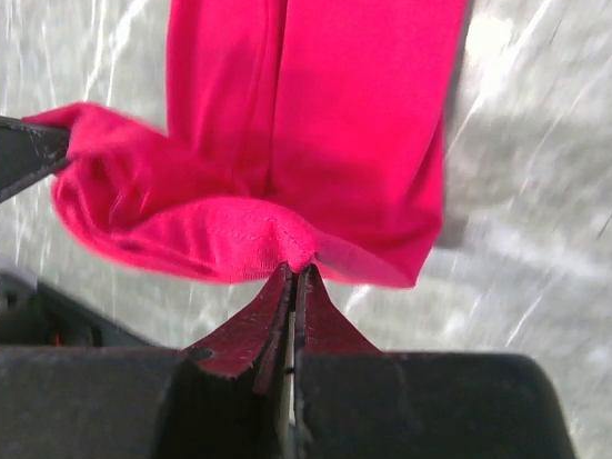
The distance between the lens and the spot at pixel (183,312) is 14.3 in.
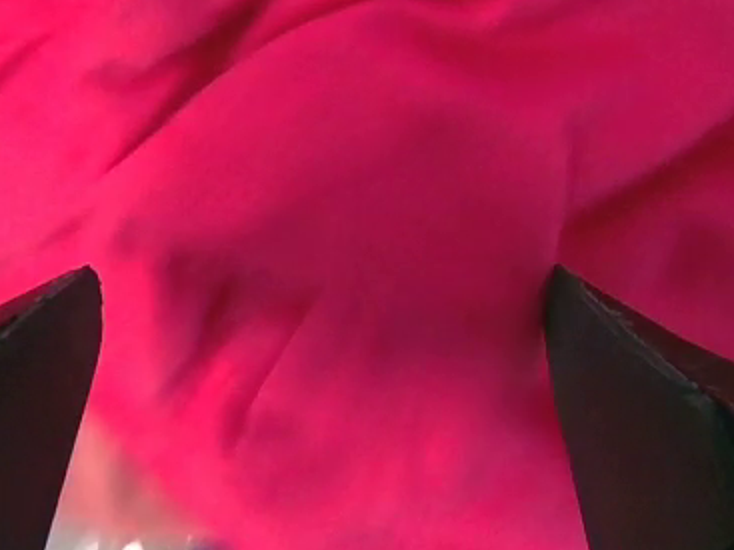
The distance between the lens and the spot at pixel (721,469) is 3.2 in.
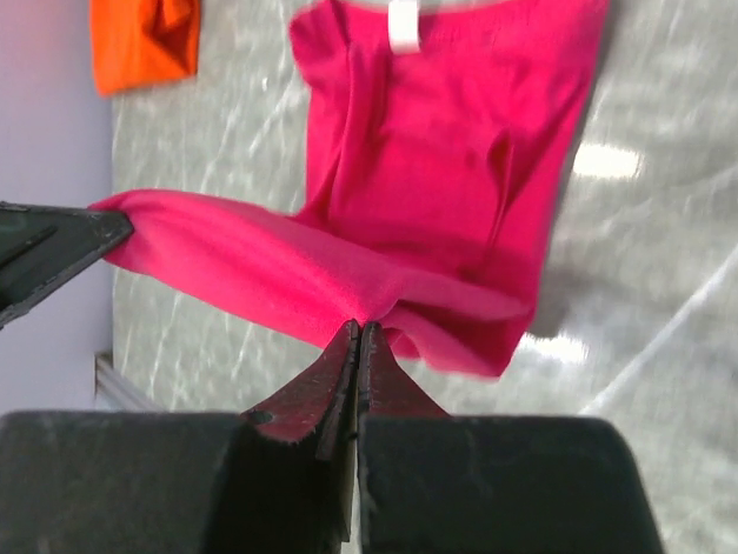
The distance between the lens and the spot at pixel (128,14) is 18.4 in.
